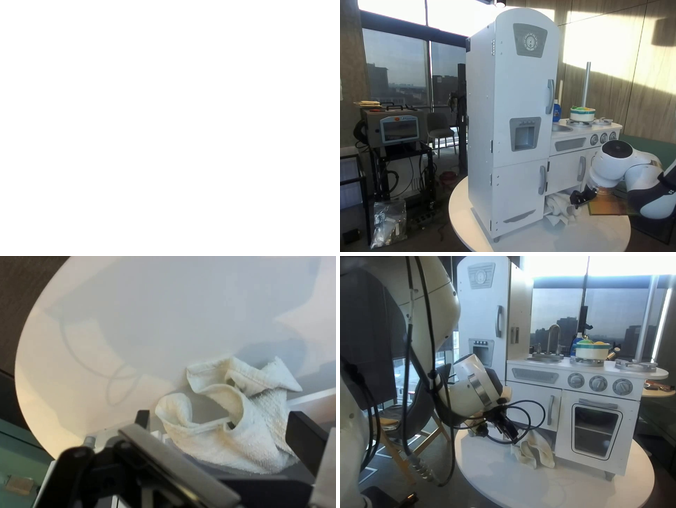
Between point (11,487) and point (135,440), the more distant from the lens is point (11,487).
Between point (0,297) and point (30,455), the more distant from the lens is point (30,455).
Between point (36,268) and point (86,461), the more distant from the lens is point (36,268).
